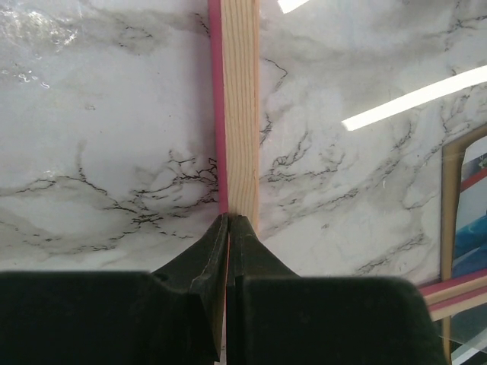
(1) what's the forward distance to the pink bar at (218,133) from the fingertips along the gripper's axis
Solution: The pink bar at (218,133) is 3.4 centimeters ahead.
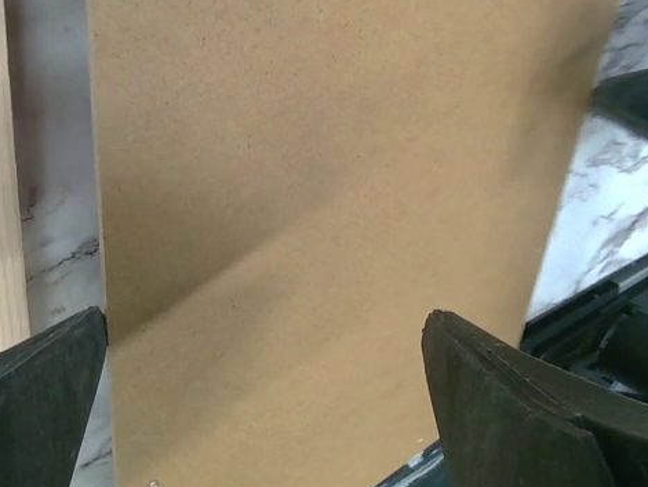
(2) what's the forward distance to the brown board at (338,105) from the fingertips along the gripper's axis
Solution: The brown board at (338,105) is 8.8 centimeters ahead.
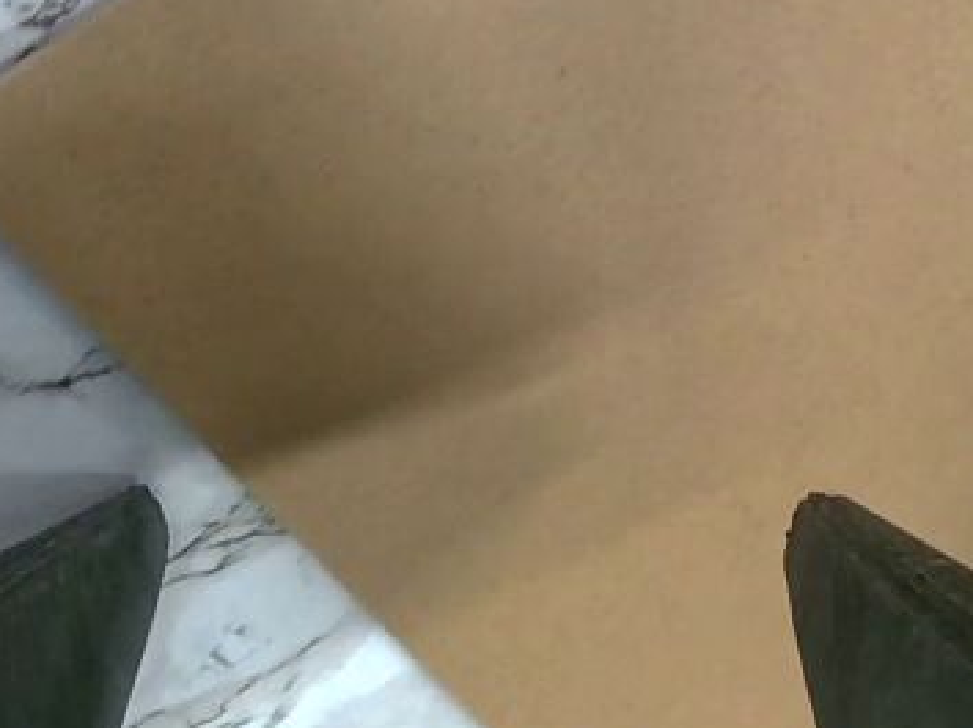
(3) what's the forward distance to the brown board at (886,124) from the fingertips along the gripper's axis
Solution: The brown board at (886,124) is 7.2 centimeters ahead.
